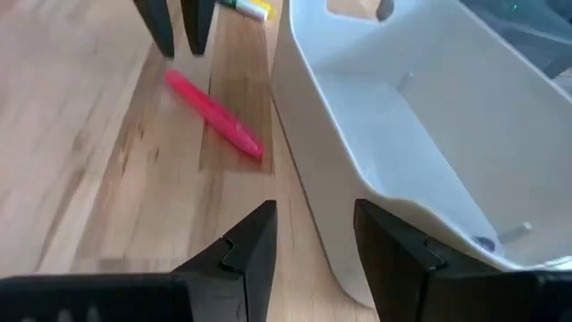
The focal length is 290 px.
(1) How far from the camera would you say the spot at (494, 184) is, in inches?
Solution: 7.4
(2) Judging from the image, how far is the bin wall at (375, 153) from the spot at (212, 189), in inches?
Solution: 4.6
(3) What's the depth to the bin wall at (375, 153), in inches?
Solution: 8.2
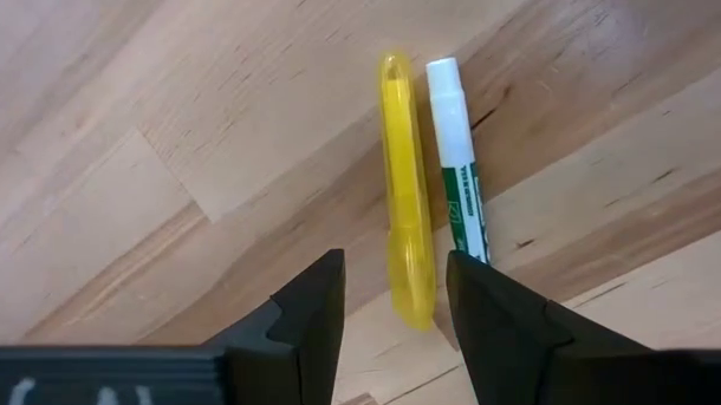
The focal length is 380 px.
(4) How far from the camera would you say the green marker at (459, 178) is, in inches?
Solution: 4.4
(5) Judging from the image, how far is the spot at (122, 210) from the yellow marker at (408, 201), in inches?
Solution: 4.3
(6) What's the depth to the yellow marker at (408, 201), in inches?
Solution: 4.6
